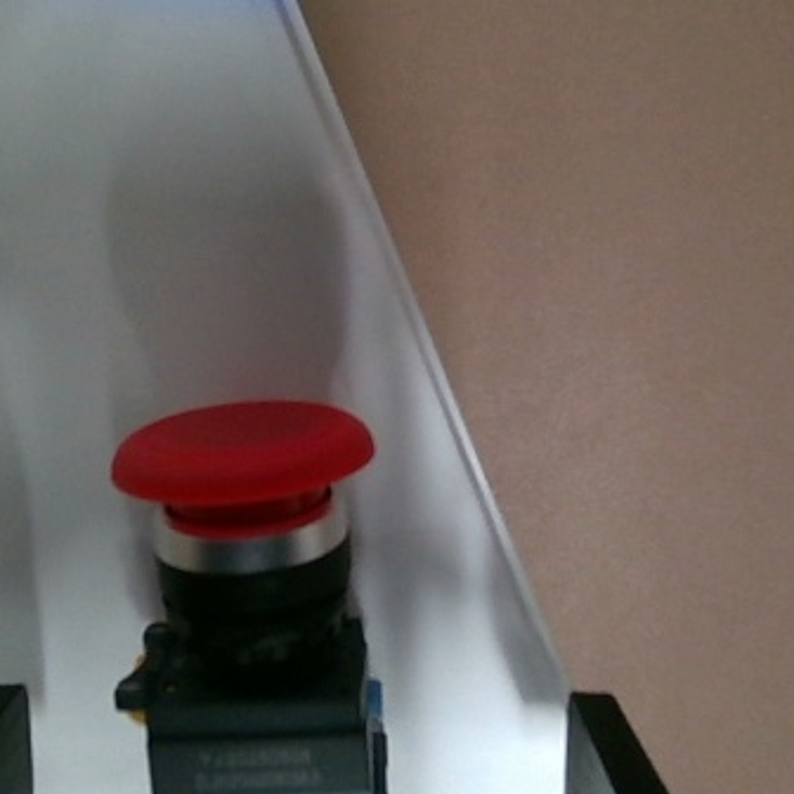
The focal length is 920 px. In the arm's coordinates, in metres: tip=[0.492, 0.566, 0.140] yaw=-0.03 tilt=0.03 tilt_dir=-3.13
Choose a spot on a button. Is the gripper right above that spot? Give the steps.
Button: pixel (246, 639)
Going straight down, the gripper lands at: (307, 714)
Gap right in the image: about -0.005 m
Gap up in the image: about 0.027 m
Image right, in the arm's axes = (cos(yaw), sin(yaw)) = (cos(-0.03), sin(-0.03)) = (1.000, -0.030)
Image up, in the arm's axes = (-sin(yaw), cos(yaw)) = (0.030, 1.000)
Move = gap right * image right + gap up * image up = -0.005 * (1.000, -0.030) + 0.027 * (0.030, 1.000) = (-0.004, 0.027) m
Goal = tip + move = (0.492, 0.566) + (-0.004, 0.027) = (0.488, 0.593) m
Distance to move = sqrt((-0.004)^2 + 0.027^2) = 0.027 m
Lined up (within 0.02 m)? 0.027 >= 0.02, so no
